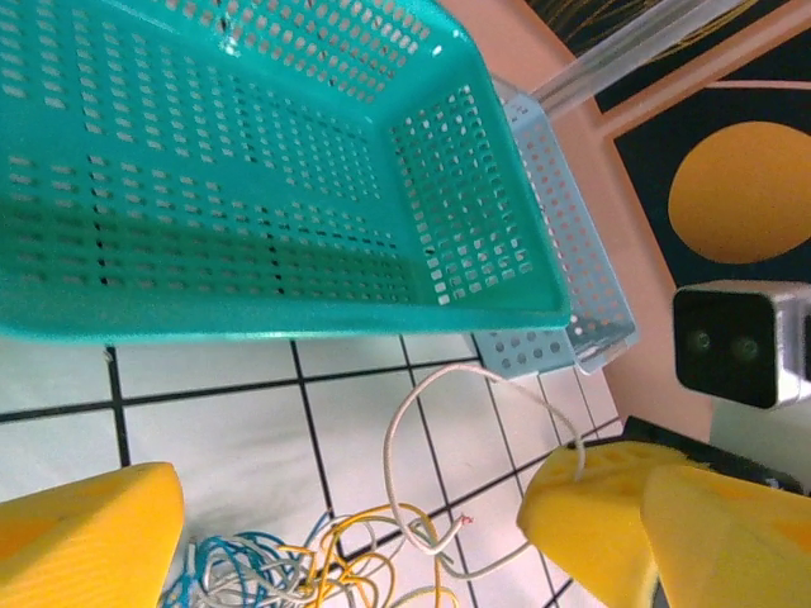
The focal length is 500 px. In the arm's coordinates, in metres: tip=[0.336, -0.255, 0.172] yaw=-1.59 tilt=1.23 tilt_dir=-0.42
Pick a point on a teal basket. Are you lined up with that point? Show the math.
Teal basket: at (246, 167)
Where the gripper would land, going straight down: (83, 559)
Offset right in the picture ≈ 0.018 m
Offset up in the picture ≈ 0.223 m
Picture right, in the arm's axes = (cos(yaw), sin(yaw)) = (cos(-1.59), sin(-1.59)) = (-0.019, -1.000)
Picture up, in the arm's axes = (-sin(yaw), cos(yaw)) = (1.000, -0.019)
Move = offset right × picture right + offset up × picture up = 0.018 × (-0.019, -1.000) + 0.223 × (1.000, -0.019) = (0.223, -0.022) m
Goal = tip + move = (0.336, -0.255) + (0.223, -0.022) = (0.559, -0.277) m
Distance to move = √(0.223² + (-0.022)²) = 0.224 m
Lined up (within 0.02 m)? 0.224 ≥ 0.02, so no
